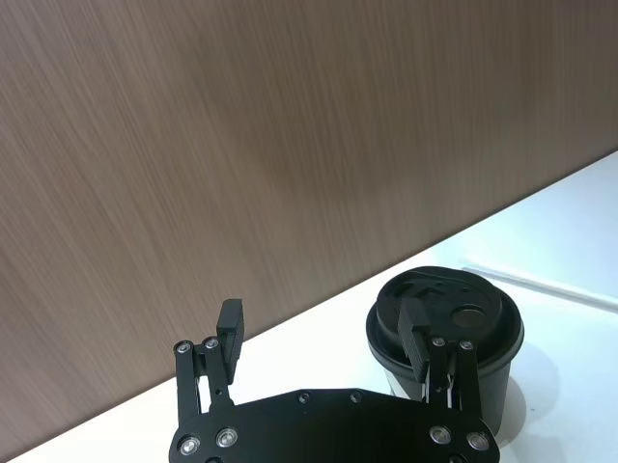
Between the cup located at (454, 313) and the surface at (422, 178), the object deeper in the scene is the surface at (422, 178).
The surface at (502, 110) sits 18.7 in from the camera.
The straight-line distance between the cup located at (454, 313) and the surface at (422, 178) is 10.6 in.
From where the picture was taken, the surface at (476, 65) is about 17.2 in away.
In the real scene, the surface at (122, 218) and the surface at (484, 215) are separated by 17.6 in, point to point.
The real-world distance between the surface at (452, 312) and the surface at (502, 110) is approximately 14.3 in.
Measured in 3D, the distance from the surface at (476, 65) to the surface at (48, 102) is 16.9 in.
